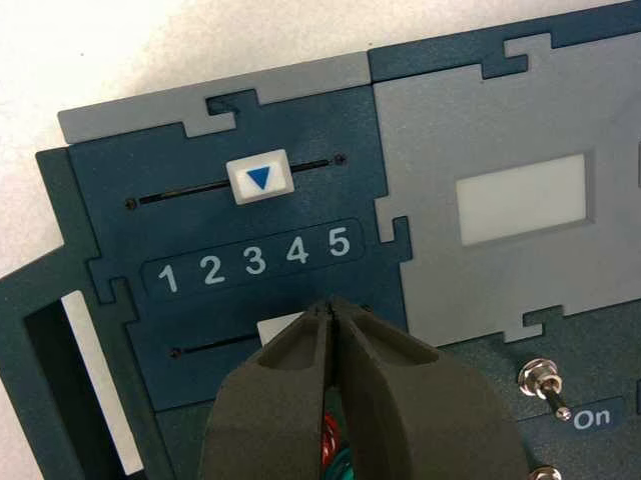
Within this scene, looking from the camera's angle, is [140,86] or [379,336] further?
[140,86]

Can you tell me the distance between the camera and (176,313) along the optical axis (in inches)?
5.91

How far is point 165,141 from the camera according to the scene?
13.7cm

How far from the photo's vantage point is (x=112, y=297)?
0.14 metres

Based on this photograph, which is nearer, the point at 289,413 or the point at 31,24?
the point at 289,413

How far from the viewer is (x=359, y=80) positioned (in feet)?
0.46

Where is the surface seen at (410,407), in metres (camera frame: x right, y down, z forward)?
(0.015, 0.029, 0.074)

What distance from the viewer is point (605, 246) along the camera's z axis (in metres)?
0.17

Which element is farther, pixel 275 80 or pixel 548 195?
pixel 548 195

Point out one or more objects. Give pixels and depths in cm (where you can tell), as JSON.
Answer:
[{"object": "white display window", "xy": [524, 199]}, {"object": "top slider", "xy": [258, 178], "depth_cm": 12.9}, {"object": "bottom slider", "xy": [276, 328]}]

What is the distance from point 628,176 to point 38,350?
223 millimetres

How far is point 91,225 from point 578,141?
171 mm

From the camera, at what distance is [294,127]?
0.465 ft

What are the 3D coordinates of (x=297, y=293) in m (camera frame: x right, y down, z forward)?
(-0.008, 0.019, 0.155)

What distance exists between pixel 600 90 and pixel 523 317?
86mm

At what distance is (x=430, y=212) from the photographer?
15.6 cm

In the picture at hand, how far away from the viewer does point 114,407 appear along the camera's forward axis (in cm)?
24.5

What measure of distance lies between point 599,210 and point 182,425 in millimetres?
176
